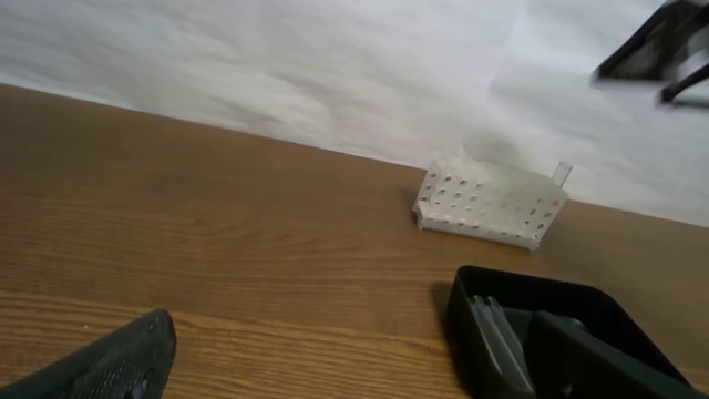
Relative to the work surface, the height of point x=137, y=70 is 2.5 in.
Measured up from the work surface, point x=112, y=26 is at 4.7 in.
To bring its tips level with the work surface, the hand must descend 6.8 in.
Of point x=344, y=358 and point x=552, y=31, point x=344, y=358 is lower.
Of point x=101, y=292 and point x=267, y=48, point x=267, y=48 is higher.
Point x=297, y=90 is 3.5 in above the work surface.
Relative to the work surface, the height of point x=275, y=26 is 6.9 in.
